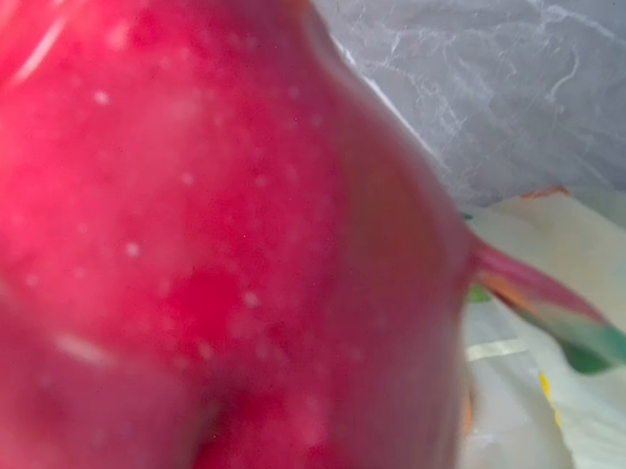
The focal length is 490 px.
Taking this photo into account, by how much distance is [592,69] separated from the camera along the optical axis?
0.401m

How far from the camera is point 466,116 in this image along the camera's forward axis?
0.440 metres

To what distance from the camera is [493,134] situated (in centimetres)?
42.6

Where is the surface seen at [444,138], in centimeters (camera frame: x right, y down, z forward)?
(10.4, -7.8, 44.6)

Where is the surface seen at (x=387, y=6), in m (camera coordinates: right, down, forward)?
(0.070, -0.214, 0.505)

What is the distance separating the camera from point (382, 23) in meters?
0.504

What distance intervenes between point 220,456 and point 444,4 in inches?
19.39

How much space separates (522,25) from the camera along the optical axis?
0.433 metres

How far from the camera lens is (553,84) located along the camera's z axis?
41.2 centimetres

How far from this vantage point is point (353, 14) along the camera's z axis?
20.62 inches

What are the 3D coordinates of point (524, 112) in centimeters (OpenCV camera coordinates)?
(15.4, -9.0, 41.8)

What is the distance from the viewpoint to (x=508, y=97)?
42.6cm

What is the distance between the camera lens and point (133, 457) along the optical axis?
0.150 feet
